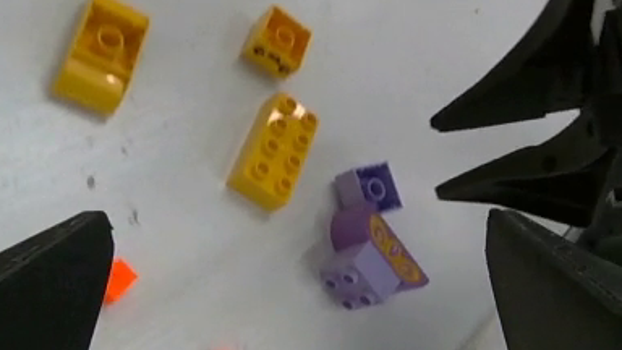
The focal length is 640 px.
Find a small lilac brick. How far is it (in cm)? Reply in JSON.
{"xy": [358, 276], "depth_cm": 35.6}
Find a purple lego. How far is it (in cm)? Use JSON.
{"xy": [363, 185], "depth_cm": 39.4}
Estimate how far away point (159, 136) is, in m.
0.339
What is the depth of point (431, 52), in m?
0.513
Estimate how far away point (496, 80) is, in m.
0.320
